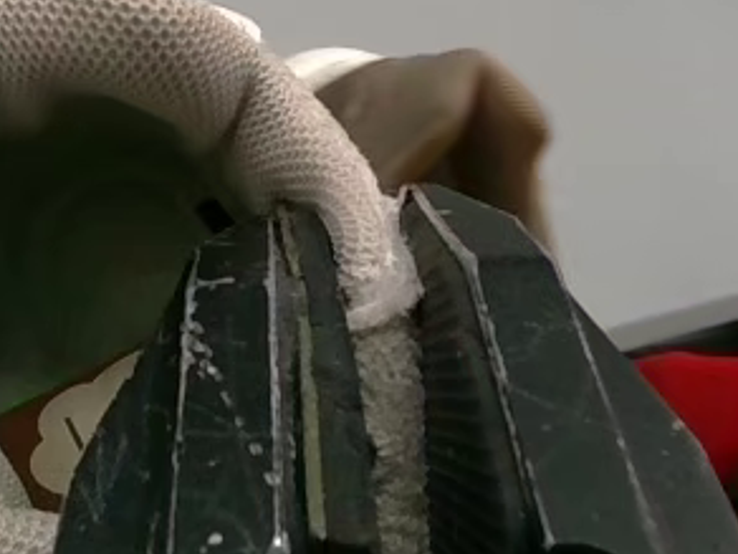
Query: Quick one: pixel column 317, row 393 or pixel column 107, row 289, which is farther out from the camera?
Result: pixel column 107, row 289
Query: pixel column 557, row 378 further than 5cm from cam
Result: yes
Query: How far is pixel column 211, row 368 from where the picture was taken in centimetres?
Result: 6.8cm
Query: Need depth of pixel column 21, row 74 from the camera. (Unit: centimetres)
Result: 8.3cm
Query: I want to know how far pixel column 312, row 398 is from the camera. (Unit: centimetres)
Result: 6.9cm
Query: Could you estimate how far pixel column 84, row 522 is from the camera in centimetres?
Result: 6.3cm
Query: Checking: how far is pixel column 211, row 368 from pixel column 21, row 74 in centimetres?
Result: 3.4cm
